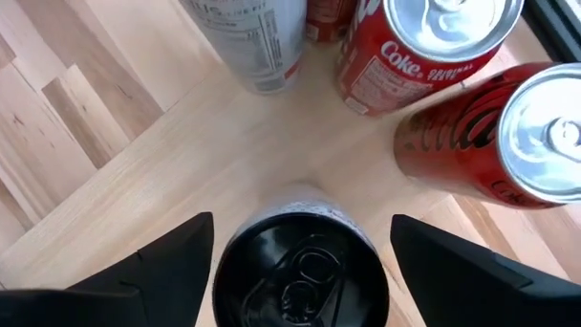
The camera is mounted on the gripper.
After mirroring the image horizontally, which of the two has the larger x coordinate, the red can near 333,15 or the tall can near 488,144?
The red can.
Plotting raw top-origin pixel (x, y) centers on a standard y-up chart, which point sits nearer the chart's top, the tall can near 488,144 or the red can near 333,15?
The tall can.
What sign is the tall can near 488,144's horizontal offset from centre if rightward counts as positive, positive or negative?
Positive.
